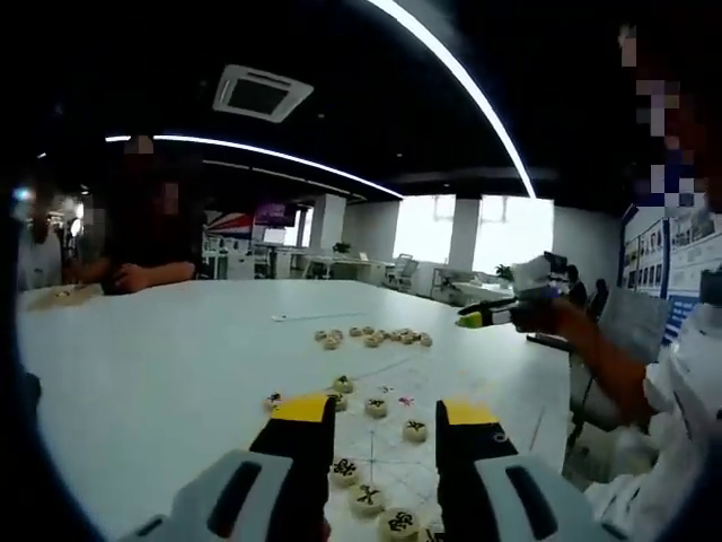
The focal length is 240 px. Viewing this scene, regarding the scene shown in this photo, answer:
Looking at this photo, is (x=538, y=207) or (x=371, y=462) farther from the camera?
(x=538, y=207)

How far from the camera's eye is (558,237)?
3453mm

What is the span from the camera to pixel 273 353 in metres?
0.353

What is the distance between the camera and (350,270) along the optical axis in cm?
468.1

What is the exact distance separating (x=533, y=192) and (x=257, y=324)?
183.20 inches

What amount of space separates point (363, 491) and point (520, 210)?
16.850 ft

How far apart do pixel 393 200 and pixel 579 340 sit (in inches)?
246.77

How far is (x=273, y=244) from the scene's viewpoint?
10.346ft

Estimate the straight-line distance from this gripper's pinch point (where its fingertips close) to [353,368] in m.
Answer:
0.243

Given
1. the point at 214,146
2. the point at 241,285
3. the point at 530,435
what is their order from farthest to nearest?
the point at 214,146 > the point at 241,285 > the point at 530,435

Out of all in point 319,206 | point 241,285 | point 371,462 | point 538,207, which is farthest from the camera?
point 319,206

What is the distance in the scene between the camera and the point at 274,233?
3145 mm

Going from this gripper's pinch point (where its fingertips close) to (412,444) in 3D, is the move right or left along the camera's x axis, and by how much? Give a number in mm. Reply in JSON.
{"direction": "right", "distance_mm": 38}

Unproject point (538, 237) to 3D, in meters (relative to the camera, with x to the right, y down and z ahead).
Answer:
(3.107, -1.021, 3.740)

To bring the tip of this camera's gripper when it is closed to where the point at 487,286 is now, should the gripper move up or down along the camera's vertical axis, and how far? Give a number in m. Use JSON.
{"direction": "up", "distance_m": 0.103}

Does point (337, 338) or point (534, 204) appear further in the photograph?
point (534, 204)

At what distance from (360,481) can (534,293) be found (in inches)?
15.15

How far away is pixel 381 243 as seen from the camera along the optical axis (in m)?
6.254

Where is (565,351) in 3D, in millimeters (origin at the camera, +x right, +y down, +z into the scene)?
(534, 172, 502)

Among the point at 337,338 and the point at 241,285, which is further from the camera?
the point at 241,285

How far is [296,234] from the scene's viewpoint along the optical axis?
21.158ft

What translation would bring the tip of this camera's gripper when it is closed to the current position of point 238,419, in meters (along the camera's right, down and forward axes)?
(-0.139, 0.081, 0.063)

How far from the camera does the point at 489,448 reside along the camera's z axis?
0.209ft

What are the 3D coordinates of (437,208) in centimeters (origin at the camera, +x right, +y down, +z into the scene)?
(141.6, -194.3, 526.6)

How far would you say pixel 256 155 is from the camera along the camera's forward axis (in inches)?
148.97

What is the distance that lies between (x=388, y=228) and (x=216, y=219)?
445.3cm

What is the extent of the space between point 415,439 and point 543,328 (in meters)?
0.319
